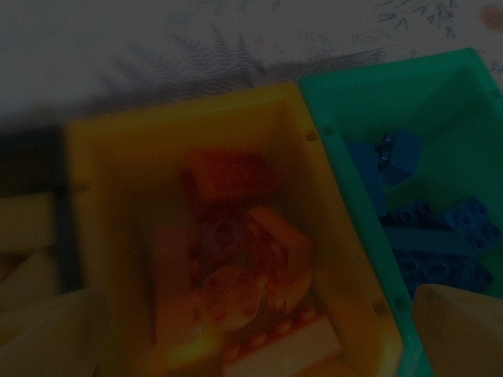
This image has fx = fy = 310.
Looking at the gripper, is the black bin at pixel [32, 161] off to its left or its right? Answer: Left.
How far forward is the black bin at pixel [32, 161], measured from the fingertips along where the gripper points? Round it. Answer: 7 cm.
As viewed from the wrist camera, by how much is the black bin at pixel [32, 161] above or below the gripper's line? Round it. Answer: 2 cm up.
